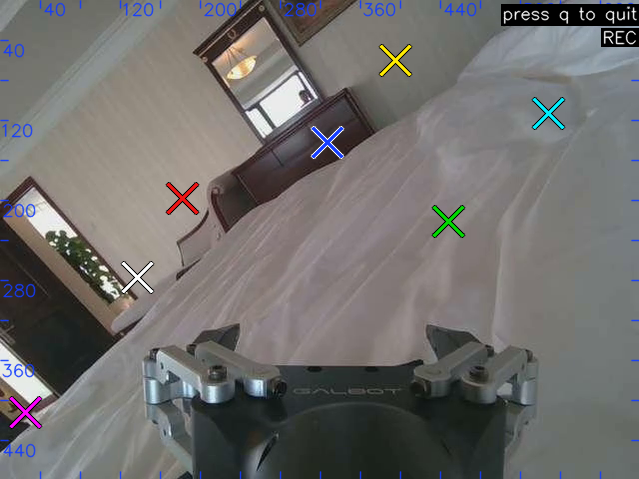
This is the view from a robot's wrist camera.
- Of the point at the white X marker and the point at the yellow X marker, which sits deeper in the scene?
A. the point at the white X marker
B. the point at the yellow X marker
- A.
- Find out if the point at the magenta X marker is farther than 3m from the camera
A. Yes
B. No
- A.
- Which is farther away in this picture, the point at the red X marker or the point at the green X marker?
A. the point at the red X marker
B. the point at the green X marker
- A.
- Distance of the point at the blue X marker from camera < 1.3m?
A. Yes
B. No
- B.
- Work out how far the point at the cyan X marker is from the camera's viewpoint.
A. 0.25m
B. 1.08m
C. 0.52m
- C.
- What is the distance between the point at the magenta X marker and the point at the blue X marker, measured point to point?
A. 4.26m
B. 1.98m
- A.
